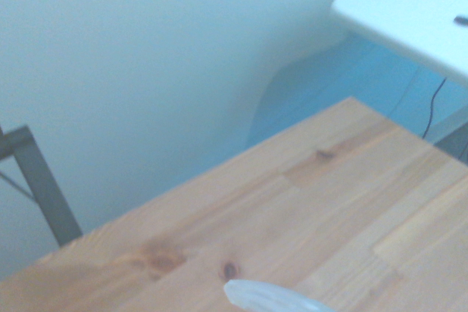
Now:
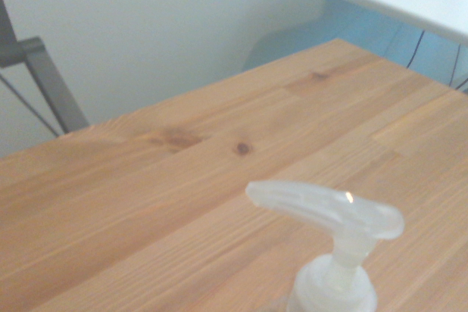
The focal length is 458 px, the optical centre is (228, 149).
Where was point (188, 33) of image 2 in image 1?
[196, 86]
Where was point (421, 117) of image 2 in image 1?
[432, 214]
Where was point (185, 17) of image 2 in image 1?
[192, 71]
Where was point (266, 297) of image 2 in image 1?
out of view
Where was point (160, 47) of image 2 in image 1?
[168, 102]
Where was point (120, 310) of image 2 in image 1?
out of view
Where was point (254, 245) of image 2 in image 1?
out of view
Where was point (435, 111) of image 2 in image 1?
[449, 205]
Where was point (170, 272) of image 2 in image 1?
out of view
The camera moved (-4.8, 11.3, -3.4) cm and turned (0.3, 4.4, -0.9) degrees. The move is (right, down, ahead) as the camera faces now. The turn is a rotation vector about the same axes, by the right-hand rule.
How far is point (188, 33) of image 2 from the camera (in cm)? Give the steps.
In image 1: (196, 86)
Lens distortion: small
Without the rotation = (196, 86) rotated by (-0.3, -4.4, 0.9) degrees = (161, 87)
Parallax in y = 87 − 33 = 54 px
Pixels from centre = 87 − 149 = -62 px
Depth = (focal length × move down − pixels from centre × move ahead) ÷ parallax = (458 × 11.3 − (-62) × (-3.4)) ÷ 54 = (5175.4 − 210.8) ÷ 54 = 4964.6 ÷ 54 = 91.9 cm
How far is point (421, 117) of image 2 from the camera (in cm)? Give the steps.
In image 1: (432, 214)
Lens distortion: small
Without the rotation = (432, 214) rotated by (-0.3, -4.4, 0.9) degrees = (390, 217)
Parallax in y = 217 − 117 = 100 px
Pixels from centre = 217 − 149 = 68 px
Depth = (focal length × move down − pixels from centre × move ahead) ÷ parallax = (458 × 11.3 − 68 × (-3.4)) ÷ 100 = (5175.4 − (-231.2)) ÷ 100 = 5406.6 ÷ 100 = 54.1 cm
